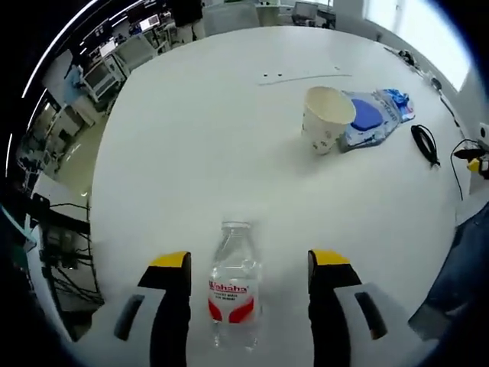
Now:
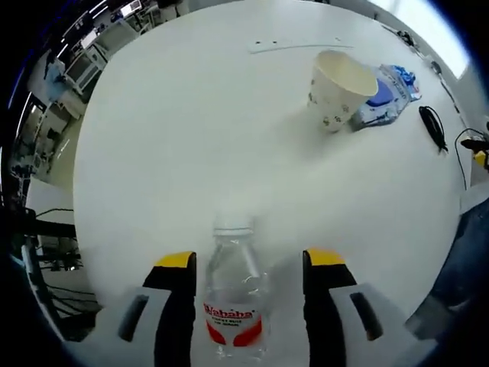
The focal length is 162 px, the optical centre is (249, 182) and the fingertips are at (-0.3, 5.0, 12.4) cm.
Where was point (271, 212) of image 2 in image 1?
[267, 221]
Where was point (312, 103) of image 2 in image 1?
[304, 131]
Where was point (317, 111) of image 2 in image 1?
[307, 137]
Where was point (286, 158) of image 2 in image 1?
[282, 176]
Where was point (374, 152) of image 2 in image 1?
[360, 170]
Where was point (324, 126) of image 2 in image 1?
[314, 149]
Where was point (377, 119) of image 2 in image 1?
[365, 141]
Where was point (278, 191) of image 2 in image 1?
[274, 203]
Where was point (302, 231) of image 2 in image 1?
[295, 240]
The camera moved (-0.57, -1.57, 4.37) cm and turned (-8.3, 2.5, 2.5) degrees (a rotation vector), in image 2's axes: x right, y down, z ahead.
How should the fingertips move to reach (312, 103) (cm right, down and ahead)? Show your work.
Match in image 1: (304, 131)
Lens distortion: too large to triangulate
Depth by eye: about 14.6 cm
Right of the camera: about 6.5 cm
Down from the camera: about -8.2 cm
From the fingertips = (right, down, depth) - fingertips = (6.5, -8.2, 14.6) - (-0.3, 5.0, 12.4) = (6.8, -13.2, 2.2) cm
Is that point where the fingertips would close? no
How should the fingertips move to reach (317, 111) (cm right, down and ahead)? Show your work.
Match in image 1: (307, 137)
Lens distortion: too large to triangulate
Depth by eye: about 14.6 cm
Right of the camera: about 7.0 cm
Down from the camera: about -7.4 cm
From the fingertips = (right, down, depth) - fingertips = (7.0, -7.4, 14.6) - (-0.3, 5.0, 12.4) = (7.3, -12.4, 2.2) cm
Is that point where the fingertips would close? no
